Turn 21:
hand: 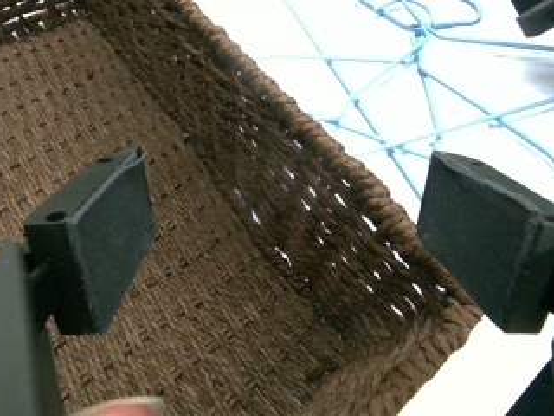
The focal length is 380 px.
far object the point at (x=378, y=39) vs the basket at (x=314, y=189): the point at (x=378, y=39)
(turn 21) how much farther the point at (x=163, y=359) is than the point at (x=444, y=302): 8.1 cm
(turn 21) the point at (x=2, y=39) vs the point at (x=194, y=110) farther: the point at (x=2, y=39)
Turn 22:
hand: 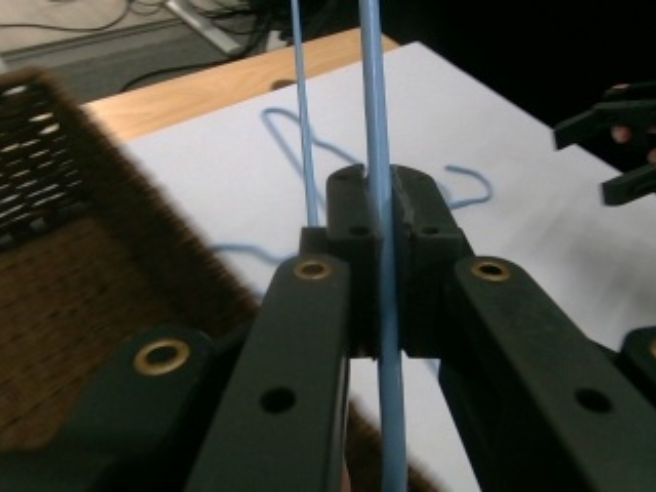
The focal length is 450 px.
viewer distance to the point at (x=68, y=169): 34.6 cm
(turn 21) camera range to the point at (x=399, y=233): 12.5 cm
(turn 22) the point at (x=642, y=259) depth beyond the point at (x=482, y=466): 39.7 cm
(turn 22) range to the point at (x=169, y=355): 6.8 cm
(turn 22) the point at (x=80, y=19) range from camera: 174.4 cm
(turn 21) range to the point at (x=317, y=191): 15.7 cm
